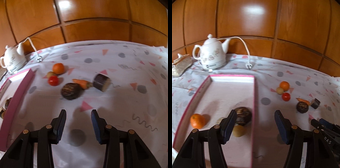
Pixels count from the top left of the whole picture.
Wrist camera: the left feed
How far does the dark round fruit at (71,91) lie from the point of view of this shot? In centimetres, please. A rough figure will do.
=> About 16 centimetres
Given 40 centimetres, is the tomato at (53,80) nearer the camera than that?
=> Yes
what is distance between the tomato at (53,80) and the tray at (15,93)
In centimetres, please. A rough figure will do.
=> About 12 centimetres
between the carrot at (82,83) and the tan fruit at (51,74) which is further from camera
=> The tan fruit
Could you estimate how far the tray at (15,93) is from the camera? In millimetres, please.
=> About 164 millimetres
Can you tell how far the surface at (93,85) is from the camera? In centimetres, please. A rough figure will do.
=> About 17 centimetres
